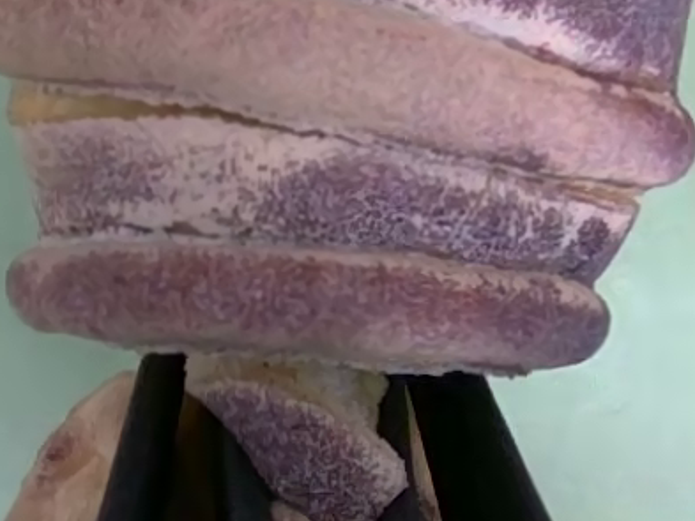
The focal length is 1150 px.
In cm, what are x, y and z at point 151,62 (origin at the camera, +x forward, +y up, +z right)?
(8.6, 1.5, -1.5)

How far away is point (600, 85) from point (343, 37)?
0.022 meters

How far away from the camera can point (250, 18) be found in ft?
0.278

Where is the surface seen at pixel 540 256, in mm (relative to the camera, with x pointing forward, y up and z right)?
(94, 0, 15)

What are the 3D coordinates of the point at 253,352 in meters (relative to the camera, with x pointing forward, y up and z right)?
(0.091, -0.007, -0.008)

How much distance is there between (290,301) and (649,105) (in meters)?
0.033

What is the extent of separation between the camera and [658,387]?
226mm

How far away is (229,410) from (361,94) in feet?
0.090

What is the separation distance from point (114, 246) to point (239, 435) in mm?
19

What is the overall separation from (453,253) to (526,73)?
0.048 feet

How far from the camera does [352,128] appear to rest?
0.287 feet

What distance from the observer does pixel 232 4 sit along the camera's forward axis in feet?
0.278

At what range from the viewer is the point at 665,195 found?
8.62 inches

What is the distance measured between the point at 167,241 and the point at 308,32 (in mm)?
19

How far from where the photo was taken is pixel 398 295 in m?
0.090

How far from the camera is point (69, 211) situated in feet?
0.298

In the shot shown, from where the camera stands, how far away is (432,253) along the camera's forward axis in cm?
9.1

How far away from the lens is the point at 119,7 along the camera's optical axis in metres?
0.086
